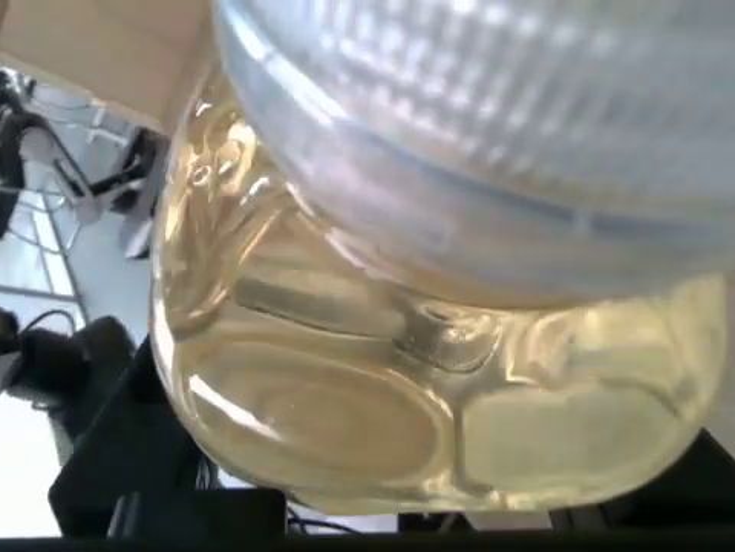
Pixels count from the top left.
How far away does the surface at (54,229) sit from the point where this was shot, in mm?
2879 mm.
The surface at (57,252) and the surface at (132,106): which is further from the camera?
The surface at (57,252).
Between the surface at (112,55) and the surface at (6,373), which is at greater depth?
The surface at (112,55).
Tell me how far into the scene the surface at (72,39) sits, measured from the camera. [mm]
666 mm.
Estimate the distance between the camera and the surface at (3,147). [mm]
1357 mm.
Find the real distance, not the image one, between the surface at (112,55) and the surface at (6,373). [mm]
477 mm.
Straight-line distance, the surface at (57,252) to the surface at (132,106), in mm?
2464 mm.
